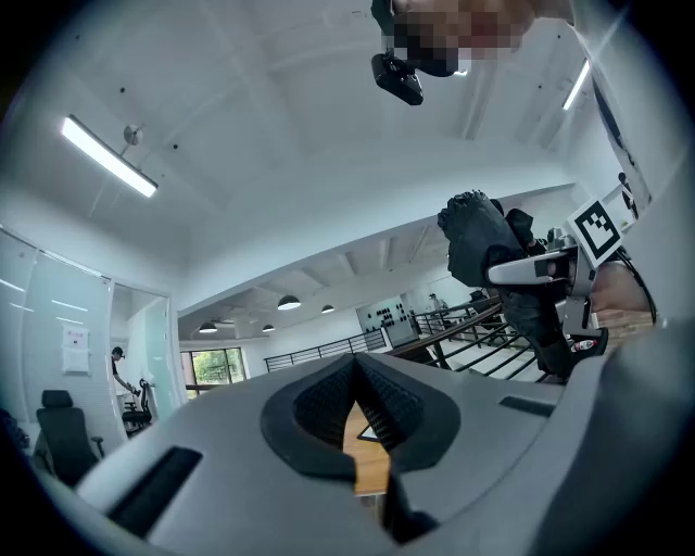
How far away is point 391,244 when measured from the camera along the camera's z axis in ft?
18.73

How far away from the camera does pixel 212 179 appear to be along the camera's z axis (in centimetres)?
172.0

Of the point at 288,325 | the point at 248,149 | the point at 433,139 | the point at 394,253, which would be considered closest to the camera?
the point at 248,149

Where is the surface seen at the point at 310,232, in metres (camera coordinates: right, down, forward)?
(-0.463, -0.518, 1.869)

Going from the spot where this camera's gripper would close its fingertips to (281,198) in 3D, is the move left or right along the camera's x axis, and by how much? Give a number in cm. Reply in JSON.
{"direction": "left", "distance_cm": 95.3}

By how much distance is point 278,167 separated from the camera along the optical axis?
2.00m

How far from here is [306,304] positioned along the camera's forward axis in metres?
7.84

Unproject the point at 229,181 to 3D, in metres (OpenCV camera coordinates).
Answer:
(-1.741, -1.385, 1.877)

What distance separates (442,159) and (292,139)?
209.8cm

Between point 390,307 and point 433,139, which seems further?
point 390,307

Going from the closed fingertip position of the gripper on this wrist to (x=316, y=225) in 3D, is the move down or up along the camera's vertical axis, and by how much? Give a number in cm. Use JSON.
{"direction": "up", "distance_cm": 66.6}

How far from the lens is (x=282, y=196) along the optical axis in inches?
81.91

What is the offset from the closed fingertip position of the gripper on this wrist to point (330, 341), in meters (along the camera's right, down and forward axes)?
(-0.898, 3.062, 7.402)

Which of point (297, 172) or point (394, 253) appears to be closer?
point (297, 172)

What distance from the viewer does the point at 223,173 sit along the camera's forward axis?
67.84 inches

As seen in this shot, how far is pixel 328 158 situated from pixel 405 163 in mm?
1083

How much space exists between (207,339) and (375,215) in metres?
6.49

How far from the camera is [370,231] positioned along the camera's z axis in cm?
175.2

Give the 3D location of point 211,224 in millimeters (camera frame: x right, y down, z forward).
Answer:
(-2358, -899, 2243)

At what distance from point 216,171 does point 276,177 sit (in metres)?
0.87

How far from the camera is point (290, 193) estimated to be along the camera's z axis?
2.07 metres

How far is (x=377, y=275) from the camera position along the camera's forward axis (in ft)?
26.28

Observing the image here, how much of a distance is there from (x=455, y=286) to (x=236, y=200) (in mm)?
9043

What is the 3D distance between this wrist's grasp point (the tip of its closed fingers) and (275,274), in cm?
201.4

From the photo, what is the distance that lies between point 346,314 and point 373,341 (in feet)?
5.97

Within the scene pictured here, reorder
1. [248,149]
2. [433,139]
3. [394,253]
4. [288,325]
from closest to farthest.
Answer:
1. [248,149]
2. [433,139]
3. [394,253]
4. [288,325]
